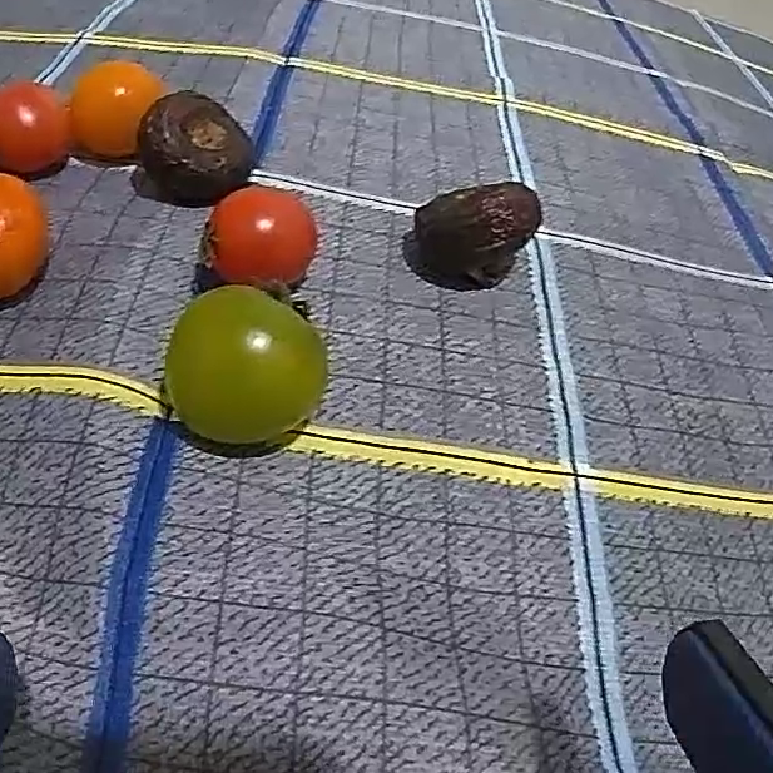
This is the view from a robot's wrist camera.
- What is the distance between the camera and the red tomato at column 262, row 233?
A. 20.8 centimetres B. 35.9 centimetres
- A
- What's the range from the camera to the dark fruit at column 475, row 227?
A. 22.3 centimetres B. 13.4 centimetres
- A
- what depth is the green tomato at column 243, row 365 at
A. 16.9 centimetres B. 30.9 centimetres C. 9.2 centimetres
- A
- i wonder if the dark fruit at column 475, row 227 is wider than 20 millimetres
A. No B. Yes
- B
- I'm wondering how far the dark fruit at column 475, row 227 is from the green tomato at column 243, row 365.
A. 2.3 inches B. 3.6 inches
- B
